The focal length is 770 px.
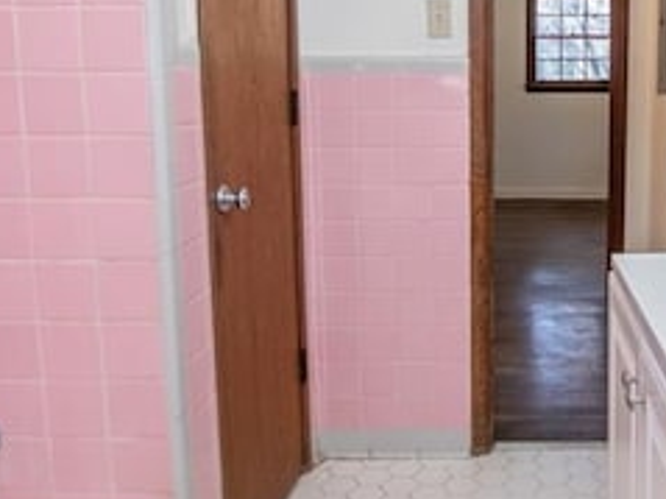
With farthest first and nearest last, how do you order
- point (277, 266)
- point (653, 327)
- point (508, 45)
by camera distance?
point (508, 45) > point (277, 266) > point (653, 327)

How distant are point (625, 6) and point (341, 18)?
207 centimetres

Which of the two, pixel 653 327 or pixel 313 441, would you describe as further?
pixel 313 441

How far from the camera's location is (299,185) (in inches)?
91.6

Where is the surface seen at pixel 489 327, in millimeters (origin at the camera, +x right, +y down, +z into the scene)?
(483, 236, 2338)

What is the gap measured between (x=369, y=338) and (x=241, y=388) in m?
0.59

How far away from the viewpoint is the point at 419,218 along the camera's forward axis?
230 cm

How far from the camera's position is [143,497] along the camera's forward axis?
1.57 meters

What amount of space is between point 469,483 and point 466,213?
78 centimetres

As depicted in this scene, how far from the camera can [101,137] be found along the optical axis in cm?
144

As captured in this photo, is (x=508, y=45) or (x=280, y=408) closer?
(x=280, y=408)

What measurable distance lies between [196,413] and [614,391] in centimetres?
80

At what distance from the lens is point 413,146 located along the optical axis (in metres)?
2.25

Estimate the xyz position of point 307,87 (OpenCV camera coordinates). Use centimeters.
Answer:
(-6, -47, 229)

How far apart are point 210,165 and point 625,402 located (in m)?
0.93

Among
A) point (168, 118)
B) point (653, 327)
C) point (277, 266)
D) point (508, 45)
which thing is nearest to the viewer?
point (653, 327)

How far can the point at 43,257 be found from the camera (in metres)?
1.51

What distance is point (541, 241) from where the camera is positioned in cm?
514

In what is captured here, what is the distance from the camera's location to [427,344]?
7.77ft

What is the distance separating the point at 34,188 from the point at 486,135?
3.97 feet

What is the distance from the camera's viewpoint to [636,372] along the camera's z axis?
41.6 inches

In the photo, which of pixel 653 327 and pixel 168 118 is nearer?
pixel 653 327

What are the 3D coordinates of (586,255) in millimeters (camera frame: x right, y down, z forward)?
(1603, 40, 4686)
